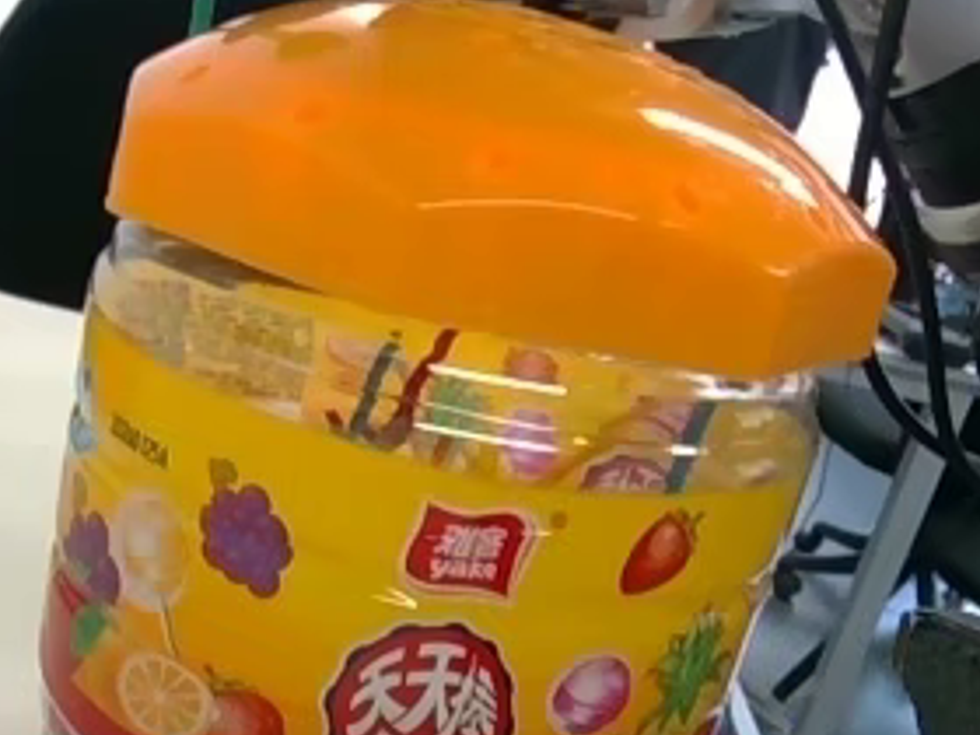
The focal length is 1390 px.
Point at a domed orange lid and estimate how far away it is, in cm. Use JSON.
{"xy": [495, 169], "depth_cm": 18.4}
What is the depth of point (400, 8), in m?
0.209
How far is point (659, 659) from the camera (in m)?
0.209
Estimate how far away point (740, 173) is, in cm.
19.2
